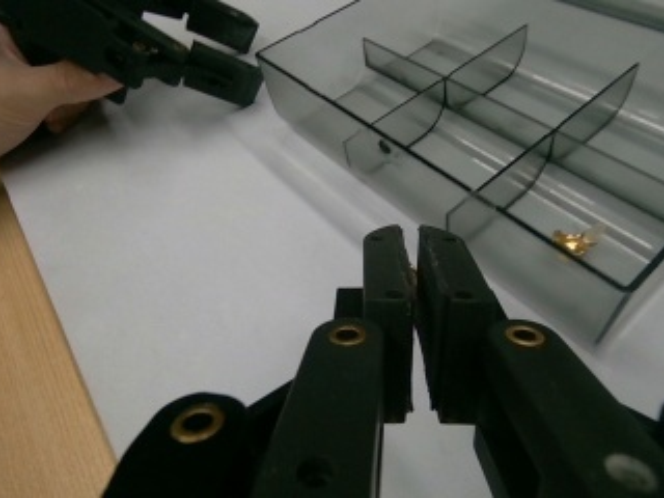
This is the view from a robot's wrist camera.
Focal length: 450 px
Question: How far is the box wall at <538, 281> from me, looking through this camera? (Unit: millimetres) No need to be exact.
Answer: 135 mm

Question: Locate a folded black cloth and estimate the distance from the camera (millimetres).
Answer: not visible

